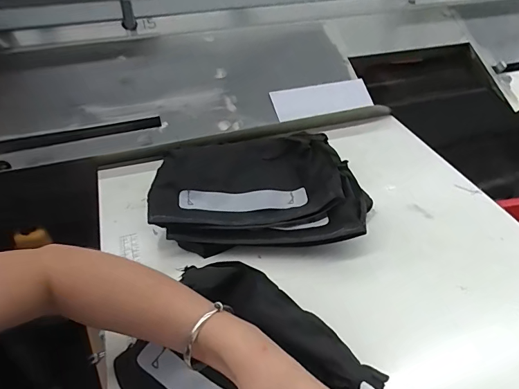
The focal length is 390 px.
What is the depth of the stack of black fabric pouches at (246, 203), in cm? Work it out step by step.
Opposite edges: (148, 222), (369, 195)
Physical size: about 29.0 cm
Size in the image = sqrt((369 - 148)^2 + (222 - 195)^2) = 223 px
Distance from the camera = focal length * physical size / size in the image = 390 * 29.0 / 223 = 50.7 cm
